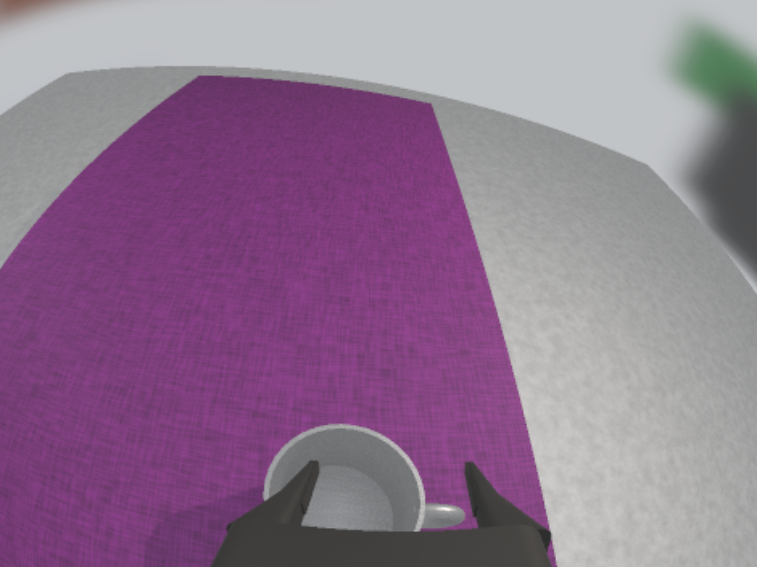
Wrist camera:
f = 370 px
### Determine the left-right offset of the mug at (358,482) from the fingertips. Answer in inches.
For the fingers to line up with the mug at (358,482), the hand should shift 1.3 in to the left.

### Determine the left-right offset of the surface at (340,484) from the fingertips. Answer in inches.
For the fingers to line up with the surface at (340,484), the hand should shift 1.9 in to the left.

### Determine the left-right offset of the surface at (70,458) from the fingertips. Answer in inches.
For the fingers to line up with the surface at (70,458), the hand should shift 11.1 in to the left.

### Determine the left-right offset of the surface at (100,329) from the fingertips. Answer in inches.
For the fingers to line up with the surface at (100,329), the hand should shift 12.2 in to the left.

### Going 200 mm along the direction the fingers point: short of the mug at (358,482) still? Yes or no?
No

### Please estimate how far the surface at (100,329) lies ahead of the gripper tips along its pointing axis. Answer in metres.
Counting only the direction the gripper points, the surface at (100,329) is ahead of the jaw tips by 0.143 m.

